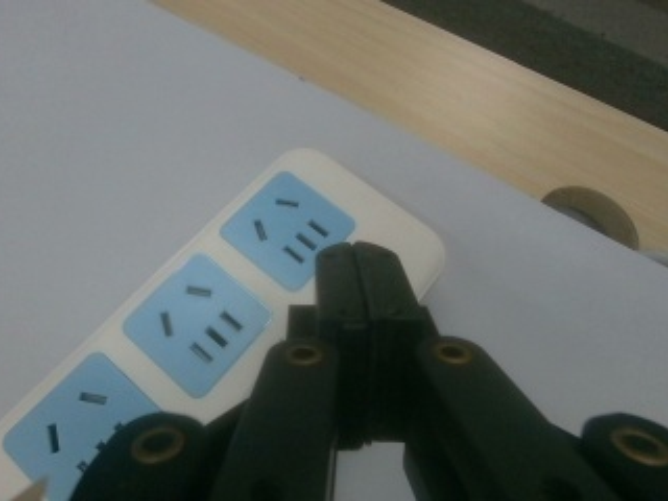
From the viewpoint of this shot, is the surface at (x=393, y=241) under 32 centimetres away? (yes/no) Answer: Yes
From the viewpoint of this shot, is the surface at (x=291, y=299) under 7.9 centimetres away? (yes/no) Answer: No
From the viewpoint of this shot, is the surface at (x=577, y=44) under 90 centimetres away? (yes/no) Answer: No
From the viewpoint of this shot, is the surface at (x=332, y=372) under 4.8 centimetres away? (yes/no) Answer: No
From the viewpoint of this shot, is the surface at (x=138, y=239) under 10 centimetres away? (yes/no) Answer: No
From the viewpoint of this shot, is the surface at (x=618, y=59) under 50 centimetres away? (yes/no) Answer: No
